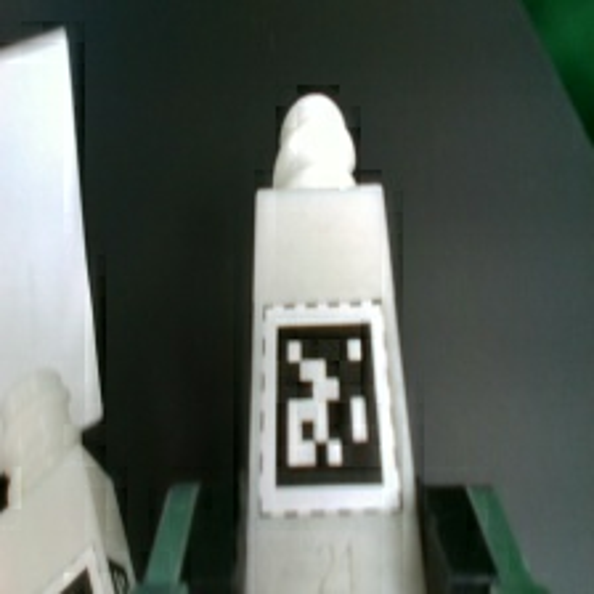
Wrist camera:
* **camera-to-point at (171, 242) distance:** 186 mm
* **the point at (446, 59) depth from viewpoint:** 225 mm
* **the point at (6, 253) depth from viewpoint:** 180 mm
* **estimated depth of the point at (72, 49):** 214 mm
* **estimated depth of the point at (141, 343):** 173 mm
* **d(the point at (446, 59), the point at (72, 49)):** 194 mm
